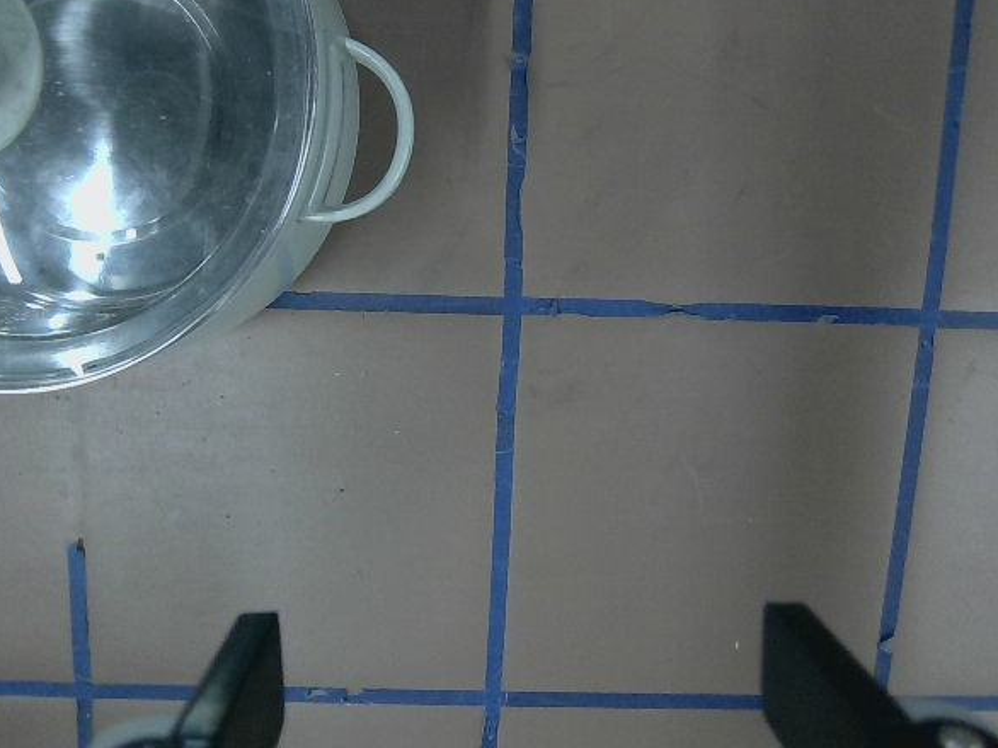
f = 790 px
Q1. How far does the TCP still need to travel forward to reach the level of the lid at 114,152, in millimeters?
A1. Something like 209 mm.

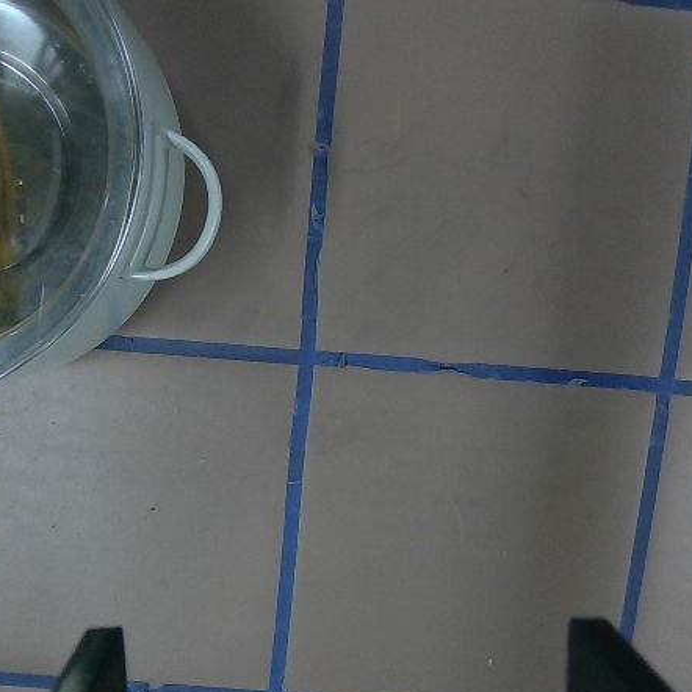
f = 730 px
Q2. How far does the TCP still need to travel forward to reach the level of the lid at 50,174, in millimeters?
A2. Something like 263 mm.

